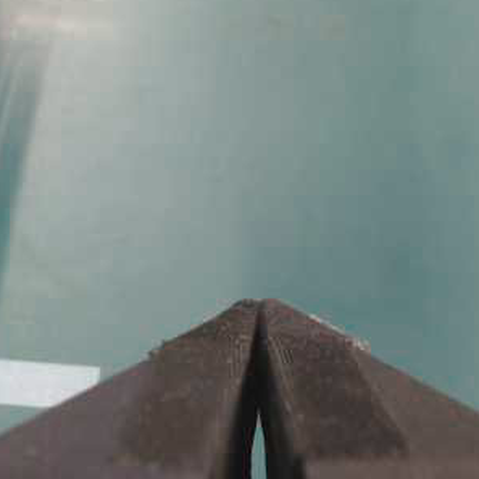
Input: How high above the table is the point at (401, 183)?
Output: The point at (401, 183) is 0 cm above the table.
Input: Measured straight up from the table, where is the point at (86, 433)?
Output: The point at (86, 433) is 20 cm above the table.
